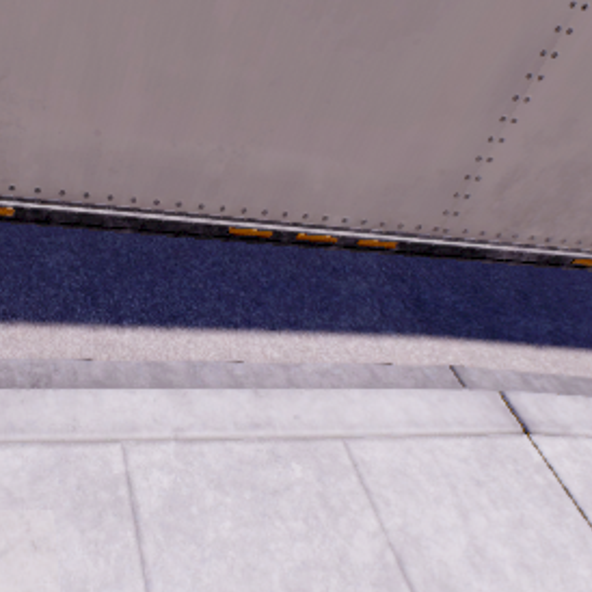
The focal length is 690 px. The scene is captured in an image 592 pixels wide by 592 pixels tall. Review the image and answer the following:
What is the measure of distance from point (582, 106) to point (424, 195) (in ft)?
2.90

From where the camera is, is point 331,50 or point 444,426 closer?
point 331,50

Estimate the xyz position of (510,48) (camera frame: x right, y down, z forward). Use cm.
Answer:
(98, -119, 350)

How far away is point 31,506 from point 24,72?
192 centimetres

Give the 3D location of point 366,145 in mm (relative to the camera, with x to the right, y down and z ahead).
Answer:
(322, -772, 3614)

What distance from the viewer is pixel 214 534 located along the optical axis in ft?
10.8

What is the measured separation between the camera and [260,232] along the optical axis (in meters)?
3.74

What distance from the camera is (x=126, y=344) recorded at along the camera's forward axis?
4306mm

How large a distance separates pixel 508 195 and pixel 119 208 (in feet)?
7.28

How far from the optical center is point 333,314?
530cm

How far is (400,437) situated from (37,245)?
270 cm

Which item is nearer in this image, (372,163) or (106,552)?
(106,552)

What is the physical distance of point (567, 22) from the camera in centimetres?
351

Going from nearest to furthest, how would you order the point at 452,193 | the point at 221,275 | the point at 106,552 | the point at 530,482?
the point at 106,552
the point at 452,193
the point at 530,482
the point at 221,275

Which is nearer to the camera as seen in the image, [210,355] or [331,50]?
[331,50]

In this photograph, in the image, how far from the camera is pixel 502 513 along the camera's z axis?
13.4ft

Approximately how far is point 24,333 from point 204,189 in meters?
1.56

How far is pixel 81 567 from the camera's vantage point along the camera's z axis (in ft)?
9.56

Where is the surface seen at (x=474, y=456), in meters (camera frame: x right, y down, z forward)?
(0.95, 0.89, 4.32)

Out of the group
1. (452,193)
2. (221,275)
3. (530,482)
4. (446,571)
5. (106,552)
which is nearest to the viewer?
(106,552)

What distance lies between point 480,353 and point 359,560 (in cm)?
252

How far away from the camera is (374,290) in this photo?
225 inches

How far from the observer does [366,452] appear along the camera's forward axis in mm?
4030
